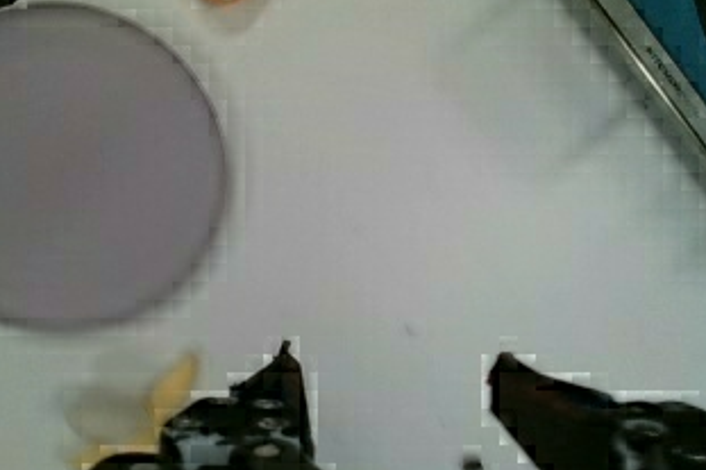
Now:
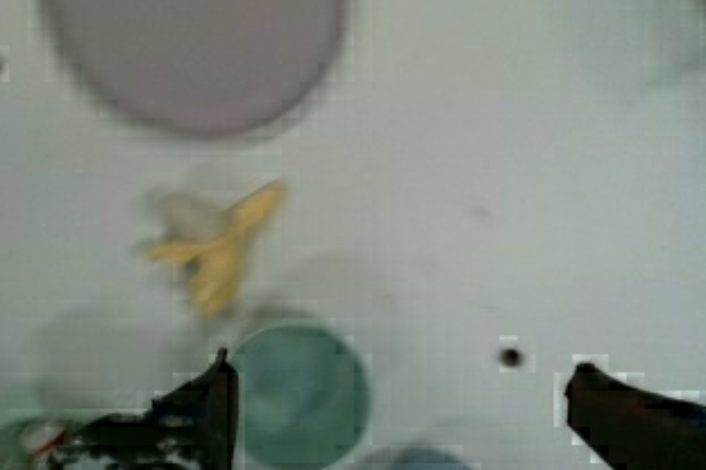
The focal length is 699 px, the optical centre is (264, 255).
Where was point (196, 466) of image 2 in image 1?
on the gripper
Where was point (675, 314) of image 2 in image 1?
out of view
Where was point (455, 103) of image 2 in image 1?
out of view
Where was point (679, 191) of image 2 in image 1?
out of view
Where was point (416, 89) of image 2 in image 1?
out of view
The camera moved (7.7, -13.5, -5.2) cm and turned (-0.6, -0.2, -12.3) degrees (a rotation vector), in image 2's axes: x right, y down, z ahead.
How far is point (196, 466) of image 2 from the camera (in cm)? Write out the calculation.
In image 1: it moves with the camera, so can't triangulate
Depth by eye ≈ 10.9 cm
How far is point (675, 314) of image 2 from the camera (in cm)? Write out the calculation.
In image 1: out of view, so can't triangulate
Depth by eye ≈ 58.1 cm
